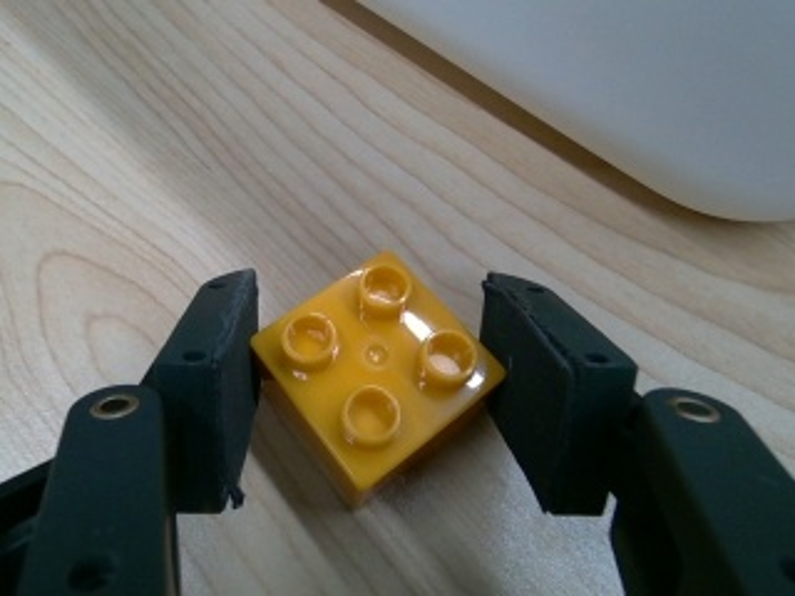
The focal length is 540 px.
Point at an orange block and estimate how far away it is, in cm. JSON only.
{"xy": [373, 358], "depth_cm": 8.3}
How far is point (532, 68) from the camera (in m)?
0.125
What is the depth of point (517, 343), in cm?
8.2
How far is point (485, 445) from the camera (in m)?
0.104
